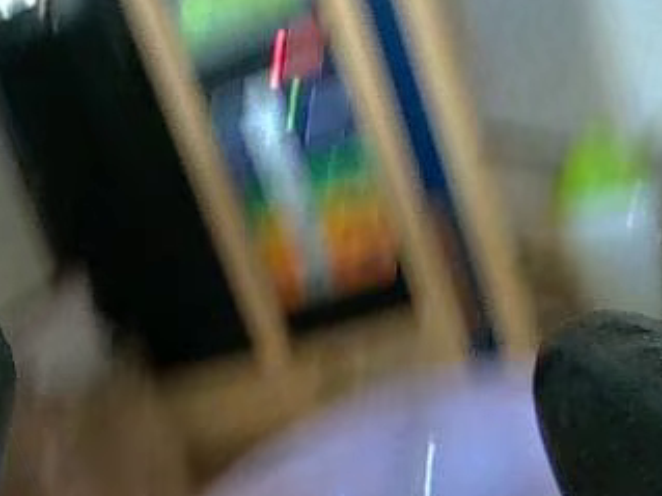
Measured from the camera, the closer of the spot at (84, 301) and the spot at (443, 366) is the spot at (84, 301).
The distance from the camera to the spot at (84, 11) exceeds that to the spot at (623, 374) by 0.323 m.
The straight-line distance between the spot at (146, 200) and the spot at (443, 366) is 0.175 m.
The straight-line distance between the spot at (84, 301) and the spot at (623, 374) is 0.313 m.
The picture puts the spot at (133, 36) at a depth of 0.411 m.
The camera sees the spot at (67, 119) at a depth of 0.426 m.
